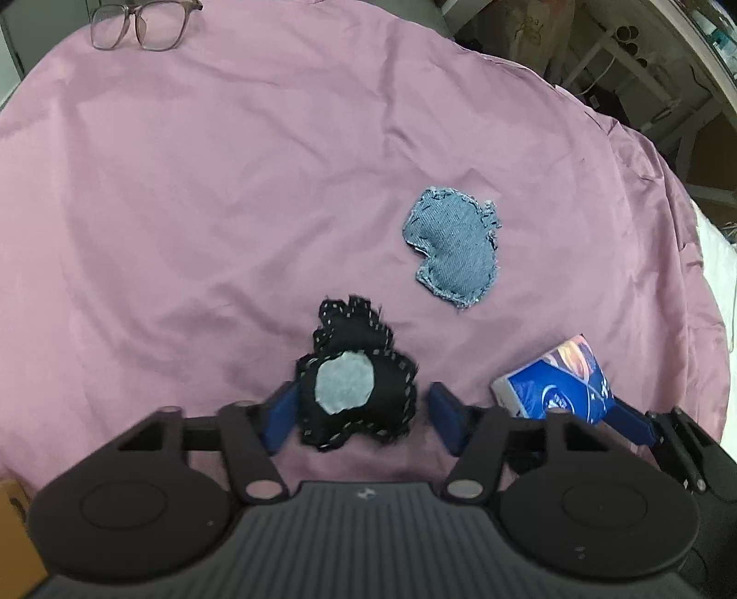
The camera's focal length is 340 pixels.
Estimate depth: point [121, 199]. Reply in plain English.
The distance between the lens and point [121, 199] is 0.156 metres.
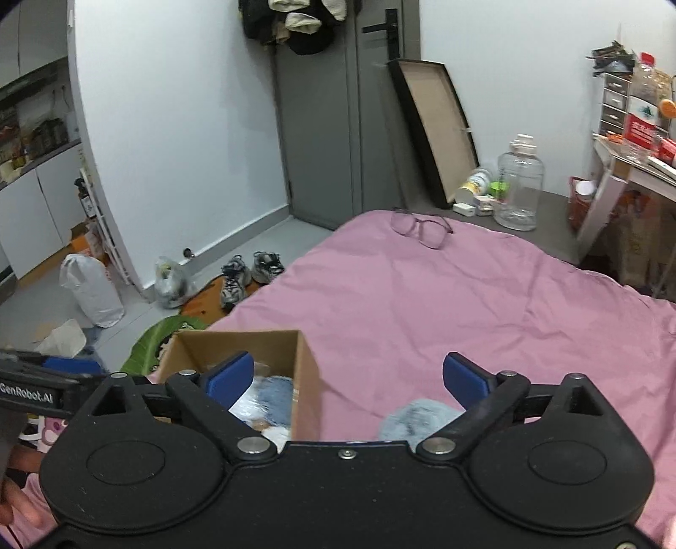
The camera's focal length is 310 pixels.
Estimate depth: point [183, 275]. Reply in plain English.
The distance between the lens and point [183, 275] is 1.202 metres.
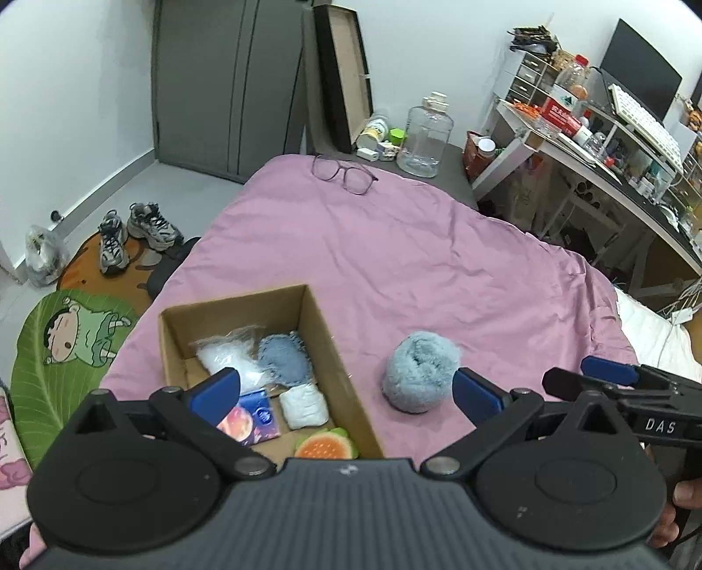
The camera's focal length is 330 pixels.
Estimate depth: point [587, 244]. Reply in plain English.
The distance between the lens and point [587, 244] is 1.058 metres.
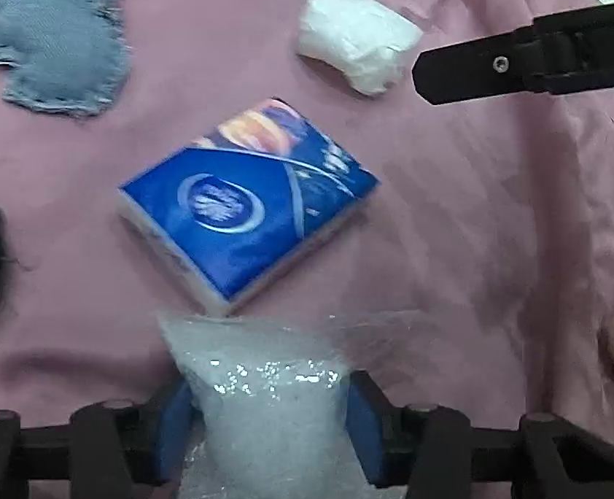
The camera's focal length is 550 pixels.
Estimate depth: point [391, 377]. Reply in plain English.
The distance between the lens and point [391, 377] is 0.182 metres.
